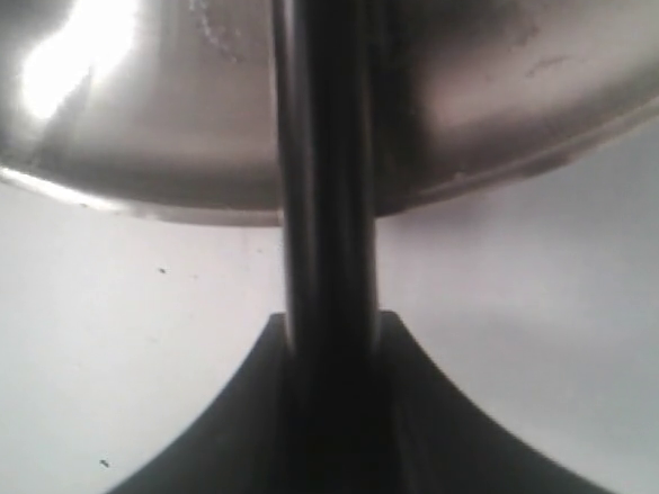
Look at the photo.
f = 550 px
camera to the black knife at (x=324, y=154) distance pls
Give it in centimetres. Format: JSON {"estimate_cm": 9.3}
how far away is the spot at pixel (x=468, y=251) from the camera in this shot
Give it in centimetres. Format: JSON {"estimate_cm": 14.4}
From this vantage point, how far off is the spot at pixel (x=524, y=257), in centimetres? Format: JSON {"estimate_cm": 14.2}
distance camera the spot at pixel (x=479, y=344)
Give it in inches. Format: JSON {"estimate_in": 6.1}
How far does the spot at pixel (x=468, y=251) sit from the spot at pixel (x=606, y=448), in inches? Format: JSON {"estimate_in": 2.9}
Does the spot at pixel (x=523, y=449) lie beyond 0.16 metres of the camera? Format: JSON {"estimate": false}
